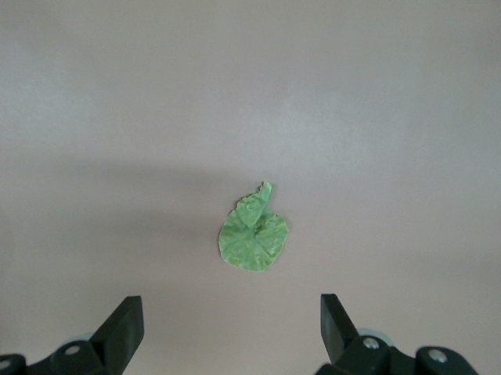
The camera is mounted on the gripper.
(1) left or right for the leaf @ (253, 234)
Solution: right
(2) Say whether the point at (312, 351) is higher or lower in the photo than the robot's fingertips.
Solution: lower
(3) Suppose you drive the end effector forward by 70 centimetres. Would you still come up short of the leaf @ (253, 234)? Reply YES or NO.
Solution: NO
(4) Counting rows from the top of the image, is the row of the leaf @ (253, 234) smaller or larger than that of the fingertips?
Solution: smaller
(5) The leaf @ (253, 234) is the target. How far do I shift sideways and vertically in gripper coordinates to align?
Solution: right by 1.5 centimetres, down by 5.0 centimetres
